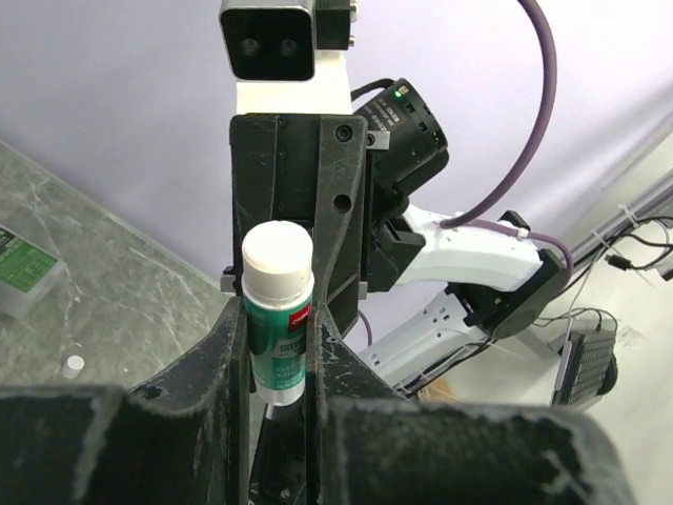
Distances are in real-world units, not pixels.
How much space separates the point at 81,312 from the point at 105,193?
29.3 centimetres

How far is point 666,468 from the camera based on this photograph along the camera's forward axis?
4.563ft

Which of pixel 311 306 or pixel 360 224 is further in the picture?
pixel 360 224

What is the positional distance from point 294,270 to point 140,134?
29.05 inches

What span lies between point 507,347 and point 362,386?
108.9cm

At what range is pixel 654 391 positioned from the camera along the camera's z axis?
124.8cm

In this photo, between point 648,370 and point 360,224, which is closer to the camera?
point 360,224

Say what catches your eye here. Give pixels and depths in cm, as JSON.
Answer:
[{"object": "small white-and-green box", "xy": [1, 266], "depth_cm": 50.7}]

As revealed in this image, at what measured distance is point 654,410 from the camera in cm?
128.3

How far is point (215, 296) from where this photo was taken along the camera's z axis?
803 millimetres

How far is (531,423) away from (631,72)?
0.882 meters

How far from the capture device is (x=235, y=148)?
20.4 cm

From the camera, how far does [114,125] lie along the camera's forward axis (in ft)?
2.424

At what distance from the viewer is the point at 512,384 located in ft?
4.033

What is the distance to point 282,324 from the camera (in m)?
0.120

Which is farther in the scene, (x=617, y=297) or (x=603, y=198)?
(x=617, y=297)

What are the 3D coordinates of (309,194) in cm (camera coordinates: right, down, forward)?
(-1.3, -2.7, 21.3)

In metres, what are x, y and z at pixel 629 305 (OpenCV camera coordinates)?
(0.684, 0.125, 1.107)
